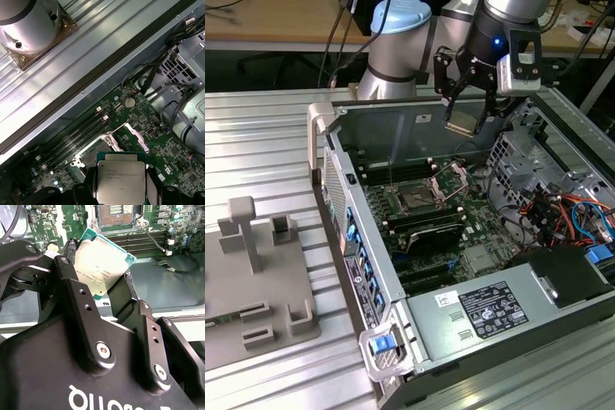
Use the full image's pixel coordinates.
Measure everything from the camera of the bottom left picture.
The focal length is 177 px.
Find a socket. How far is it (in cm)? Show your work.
Pixel: (116, 210)
Edge pixels: (98, 212), (134, 208)
Apparent size = √((134 - 98)² + (212 - 208)²) = 36 px
Actual size ≈ 5.5 cm
Distance = focal length × actual size / apparent size = 177 × 5.5 / 36 = 27.0 cm
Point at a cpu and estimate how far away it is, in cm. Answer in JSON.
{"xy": [101, 267], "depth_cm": 14.7}
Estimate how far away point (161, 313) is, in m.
0.216
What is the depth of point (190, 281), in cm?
27.0
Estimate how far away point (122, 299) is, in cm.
14.4
